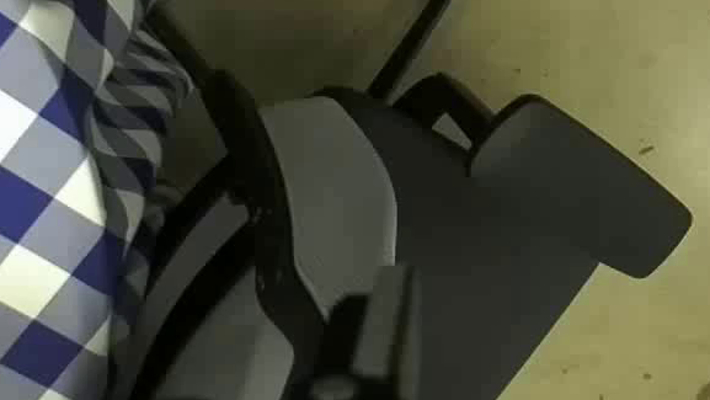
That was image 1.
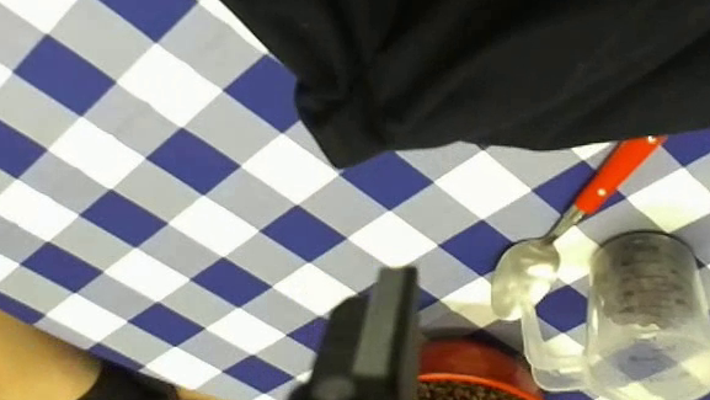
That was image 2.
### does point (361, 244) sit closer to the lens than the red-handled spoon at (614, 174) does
no

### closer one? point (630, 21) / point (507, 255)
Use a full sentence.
Between point (630, 21) and point (507, 255), the lens is nearest to point (630, 21).

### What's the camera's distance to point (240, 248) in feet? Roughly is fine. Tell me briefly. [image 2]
The photo places point (240, 248) at a depth of 2 feet.

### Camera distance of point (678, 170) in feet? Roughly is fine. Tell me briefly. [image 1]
The depth of point (678, 170) is 5 feet.

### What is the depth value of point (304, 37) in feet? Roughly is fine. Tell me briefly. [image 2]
In camera coordinates, point (304, 37) has a depth of 1 foot.

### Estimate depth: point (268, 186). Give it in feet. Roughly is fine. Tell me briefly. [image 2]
Measured from the camera, point (268, 186) is 2 feet away.

